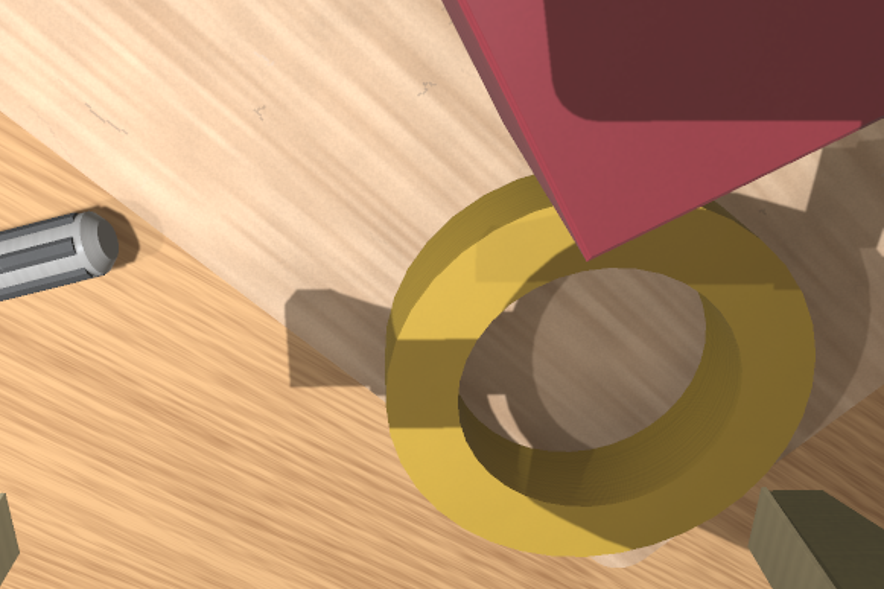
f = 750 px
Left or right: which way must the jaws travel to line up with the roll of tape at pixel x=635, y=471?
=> Right, no doubt.
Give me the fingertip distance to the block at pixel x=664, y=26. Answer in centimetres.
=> Around 8.0 centimetres, I'd say.
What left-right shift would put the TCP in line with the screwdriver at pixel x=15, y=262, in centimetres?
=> Something like 9.3 centimetres to the left.
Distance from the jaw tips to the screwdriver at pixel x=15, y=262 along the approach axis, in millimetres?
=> 88 millimetres ahead.
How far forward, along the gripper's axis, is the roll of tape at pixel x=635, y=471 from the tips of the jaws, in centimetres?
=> Roughly 9.4 centimetres.
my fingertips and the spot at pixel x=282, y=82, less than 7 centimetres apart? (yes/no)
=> No
